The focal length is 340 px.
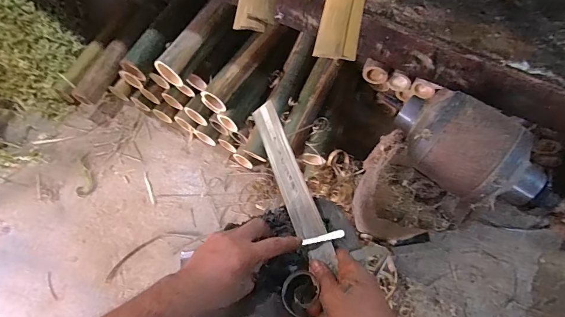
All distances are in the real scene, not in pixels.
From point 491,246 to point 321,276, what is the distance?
0.804 metres

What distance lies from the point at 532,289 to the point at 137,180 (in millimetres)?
1127

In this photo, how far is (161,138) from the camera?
106.8 cm

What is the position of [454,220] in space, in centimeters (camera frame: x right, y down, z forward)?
(32.3, 11.6, 63.7)

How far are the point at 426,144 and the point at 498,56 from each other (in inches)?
7.36

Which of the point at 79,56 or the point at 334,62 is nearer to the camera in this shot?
the point at 334,62

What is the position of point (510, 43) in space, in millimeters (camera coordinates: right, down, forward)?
(379, -191, 564)

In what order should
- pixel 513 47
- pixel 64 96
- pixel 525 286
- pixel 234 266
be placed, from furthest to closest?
pixel 64 96
pixel 525 286
pixel 513 47
pixel 234 266

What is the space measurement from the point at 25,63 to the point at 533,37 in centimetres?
128.9

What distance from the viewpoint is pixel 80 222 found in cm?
96.4

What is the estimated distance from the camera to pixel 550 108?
57.2cm

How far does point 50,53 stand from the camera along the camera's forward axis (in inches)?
41.16

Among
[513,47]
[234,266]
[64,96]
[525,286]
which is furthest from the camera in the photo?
[64,96]

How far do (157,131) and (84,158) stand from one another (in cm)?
22.8

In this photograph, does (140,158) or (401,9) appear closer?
(401,9)

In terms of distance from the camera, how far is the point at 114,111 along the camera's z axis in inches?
43.13

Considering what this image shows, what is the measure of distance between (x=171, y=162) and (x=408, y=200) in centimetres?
69.6

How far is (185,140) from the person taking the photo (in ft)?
3.488

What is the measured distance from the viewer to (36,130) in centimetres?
104.8

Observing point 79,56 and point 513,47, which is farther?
point 79,56

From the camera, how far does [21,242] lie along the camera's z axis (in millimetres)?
934

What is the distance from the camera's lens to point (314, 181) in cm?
94.7

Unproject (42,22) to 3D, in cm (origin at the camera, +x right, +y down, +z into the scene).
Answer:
(-74.4, -42.1, 105.2)
